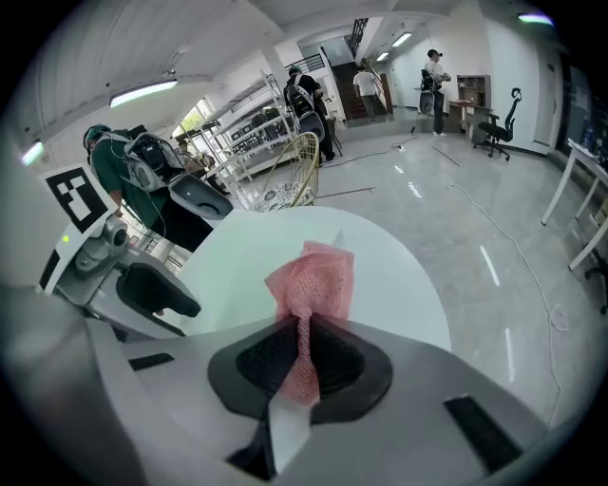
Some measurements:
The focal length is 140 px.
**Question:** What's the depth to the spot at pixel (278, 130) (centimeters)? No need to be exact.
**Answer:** 257

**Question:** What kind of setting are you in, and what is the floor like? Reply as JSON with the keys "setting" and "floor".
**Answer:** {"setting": "indoor workspace", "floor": "shiny, light-coloured"}

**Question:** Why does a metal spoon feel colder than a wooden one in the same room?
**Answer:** Metal conducts heat away from your hand faster than wood does.

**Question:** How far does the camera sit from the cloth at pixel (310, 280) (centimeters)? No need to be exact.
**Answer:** 11

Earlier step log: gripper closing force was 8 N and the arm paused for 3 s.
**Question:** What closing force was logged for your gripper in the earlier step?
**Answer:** The logged closing force was 8 N.

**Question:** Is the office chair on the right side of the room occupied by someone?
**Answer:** No, nobody is sitting in the office chair.

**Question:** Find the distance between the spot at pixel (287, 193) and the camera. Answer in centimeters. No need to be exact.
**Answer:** 84

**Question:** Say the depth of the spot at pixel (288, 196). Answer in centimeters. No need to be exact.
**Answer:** 81

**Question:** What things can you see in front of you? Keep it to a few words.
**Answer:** Pink cloth, round white table, people, shelves, office chair, cables.

